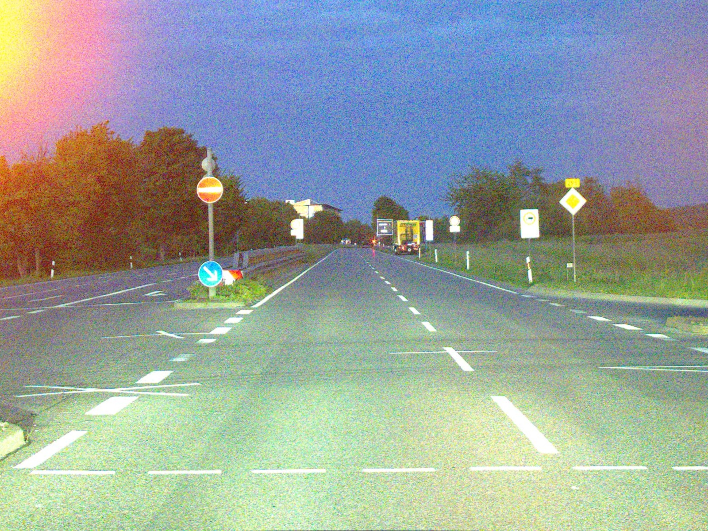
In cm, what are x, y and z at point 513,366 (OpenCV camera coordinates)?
(195, 123, 1859)

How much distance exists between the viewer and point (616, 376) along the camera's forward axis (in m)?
17.2

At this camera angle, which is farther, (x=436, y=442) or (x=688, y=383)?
(x=688, y=383)

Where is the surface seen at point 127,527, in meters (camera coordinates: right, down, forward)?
(-1.22, 1.40, 8.14)

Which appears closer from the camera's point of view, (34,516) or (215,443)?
(34,516)

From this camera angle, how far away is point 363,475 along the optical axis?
9921 mm

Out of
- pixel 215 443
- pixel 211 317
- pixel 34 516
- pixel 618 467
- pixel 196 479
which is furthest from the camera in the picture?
pixel 211 317

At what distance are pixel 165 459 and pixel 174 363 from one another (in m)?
8.50

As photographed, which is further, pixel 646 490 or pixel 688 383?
pixel 688 383

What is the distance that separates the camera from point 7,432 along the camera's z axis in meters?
11.0

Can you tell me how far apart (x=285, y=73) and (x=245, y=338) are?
12480 millimetres

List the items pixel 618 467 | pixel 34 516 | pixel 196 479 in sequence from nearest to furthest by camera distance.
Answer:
pixel 34 516 → pixel 196 479 → pixel 618 467

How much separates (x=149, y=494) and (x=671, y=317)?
22.9 meters

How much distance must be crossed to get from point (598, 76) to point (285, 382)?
3093 cm

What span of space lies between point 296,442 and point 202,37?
80.0 feet

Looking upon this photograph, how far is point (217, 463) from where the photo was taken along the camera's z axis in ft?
34.2

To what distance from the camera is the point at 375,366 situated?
1861 cm

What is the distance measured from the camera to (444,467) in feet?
33.6

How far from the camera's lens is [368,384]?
53.1 ft

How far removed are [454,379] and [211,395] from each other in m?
3.10

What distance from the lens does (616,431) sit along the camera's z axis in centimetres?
1228

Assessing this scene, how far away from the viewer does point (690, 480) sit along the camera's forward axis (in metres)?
9.76

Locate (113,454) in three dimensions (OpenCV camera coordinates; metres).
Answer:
(-1.71, 1.33, 10.79)
